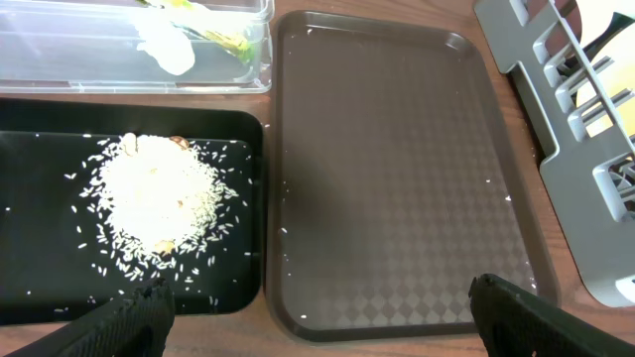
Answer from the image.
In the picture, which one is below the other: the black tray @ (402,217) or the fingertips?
the fingertips

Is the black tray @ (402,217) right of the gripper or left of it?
right

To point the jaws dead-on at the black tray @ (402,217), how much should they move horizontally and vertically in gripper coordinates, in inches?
3.5 to the right, then 4.6 down

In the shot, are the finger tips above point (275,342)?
yes

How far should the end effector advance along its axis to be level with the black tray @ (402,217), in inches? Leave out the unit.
8.7

